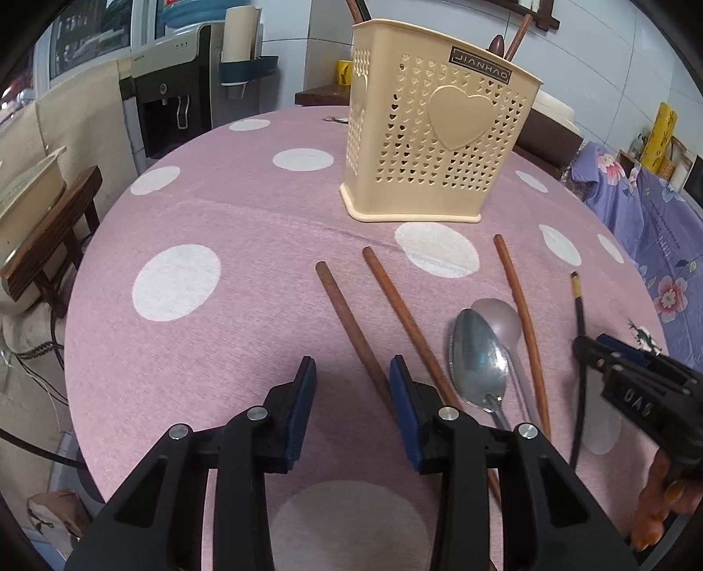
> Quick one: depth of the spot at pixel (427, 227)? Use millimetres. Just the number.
216
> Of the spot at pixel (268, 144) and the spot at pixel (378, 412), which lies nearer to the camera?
spot at pixel (378, 412)
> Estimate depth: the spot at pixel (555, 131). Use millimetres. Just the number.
434
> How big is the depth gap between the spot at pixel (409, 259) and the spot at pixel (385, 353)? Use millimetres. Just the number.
48
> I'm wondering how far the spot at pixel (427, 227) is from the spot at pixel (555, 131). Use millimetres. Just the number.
612
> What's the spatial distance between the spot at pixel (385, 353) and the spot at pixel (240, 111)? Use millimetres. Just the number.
852
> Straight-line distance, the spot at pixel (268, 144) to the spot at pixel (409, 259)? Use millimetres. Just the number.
256
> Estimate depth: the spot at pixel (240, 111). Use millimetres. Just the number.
635
